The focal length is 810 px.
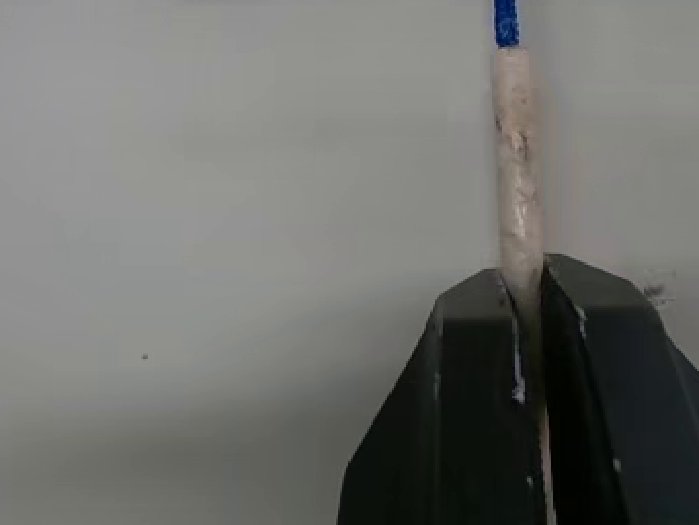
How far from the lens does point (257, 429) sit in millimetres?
99

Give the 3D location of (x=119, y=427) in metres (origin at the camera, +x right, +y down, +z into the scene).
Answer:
(-0.027, 0.020, 0.101)

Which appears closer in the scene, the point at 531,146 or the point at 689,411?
the point at 689,411

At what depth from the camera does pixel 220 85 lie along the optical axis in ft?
0.35

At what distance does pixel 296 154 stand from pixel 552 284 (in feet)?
0.12

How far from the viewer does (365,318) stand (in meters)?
0.10

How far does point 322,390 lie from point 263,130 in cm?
3.4

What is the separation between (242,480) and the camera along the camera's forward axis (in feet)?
0.32

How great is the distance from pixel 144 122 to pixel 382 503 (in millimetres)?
64

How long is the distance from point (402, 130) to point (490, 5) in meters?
0.02

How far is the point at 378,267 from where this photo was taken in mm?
101

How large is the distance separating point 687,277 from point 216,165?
0.203 feet

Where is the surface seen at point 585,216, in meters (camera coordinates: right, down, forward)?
(0.030, -0.006, 0.100)

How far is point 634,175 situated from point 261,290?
5.0cm

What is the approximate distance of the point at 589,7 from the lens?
106 millimetres

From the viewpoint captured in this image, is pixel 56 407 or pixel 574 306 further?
pixel 56 407

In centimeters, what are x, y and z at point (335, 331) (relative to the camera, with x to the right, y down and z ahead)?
(-0.2, 0.8, 10.0)

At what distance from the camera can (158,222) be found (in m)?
0.10

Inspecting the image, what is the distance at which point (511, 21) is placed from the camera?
0.341 feet

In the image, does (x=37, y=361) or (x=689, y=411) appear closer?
(x=689, y=411)

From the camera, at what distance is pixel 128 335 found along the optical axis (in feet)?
0.34
